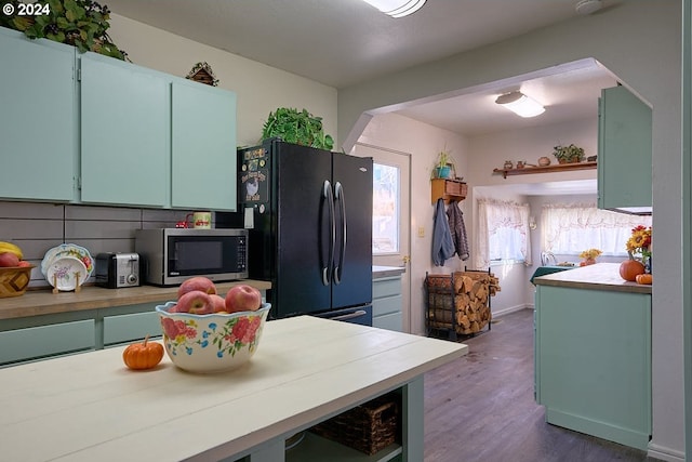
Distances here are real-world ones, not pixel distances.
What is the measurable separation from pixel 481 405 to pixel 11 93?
330 centimetres

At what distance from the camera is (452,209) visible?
18.3 feet

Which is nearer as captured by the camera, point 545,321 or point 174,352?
point 174,352

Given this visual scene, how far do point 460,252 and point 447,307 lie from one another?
3.04 ft

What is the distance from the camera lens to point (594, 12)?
2.44 metres

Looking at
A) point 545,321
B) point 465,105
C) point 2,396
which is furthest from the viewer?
point 465,105

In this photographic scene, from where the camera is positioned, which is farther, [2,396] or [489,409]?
[489,409]

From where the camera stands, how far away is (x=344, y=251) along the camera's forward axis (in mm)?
3041

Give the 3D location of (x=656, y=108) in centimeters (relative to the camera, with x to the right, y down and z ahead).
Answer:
(164, -65, 228)

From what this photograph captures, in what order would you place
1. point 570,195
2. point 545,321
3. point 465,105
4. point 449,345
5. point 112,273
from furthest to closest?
point 570,195, point 465,105, point 545,321, point 112,273, point 449,345

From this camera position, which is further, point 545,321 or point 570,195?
point 570,195

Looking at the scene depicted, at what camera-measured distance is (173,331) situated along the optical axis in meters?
0.97

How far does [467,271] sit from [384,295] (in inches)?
103

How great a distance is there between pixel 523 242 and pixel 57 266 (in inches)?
260

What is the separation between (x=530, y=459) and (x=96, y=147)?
112 inches

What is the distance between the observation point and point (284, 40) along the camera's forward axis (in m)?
2.90

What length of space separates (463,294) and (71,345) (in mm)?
3971

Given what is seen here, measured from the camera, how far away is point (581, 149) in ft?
16.7

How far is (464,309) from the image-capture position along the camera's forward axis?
4.94 m

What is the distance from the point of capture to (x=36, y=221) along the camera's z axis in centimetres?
228

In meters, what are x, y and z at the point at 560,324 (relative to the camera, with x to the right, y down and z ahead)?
(1.39, 0.60, 2.78)

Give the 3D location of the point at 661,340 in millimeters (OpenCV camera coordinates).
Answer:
(1690, 586, 2307)

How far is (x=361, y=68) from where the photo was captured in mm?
3377
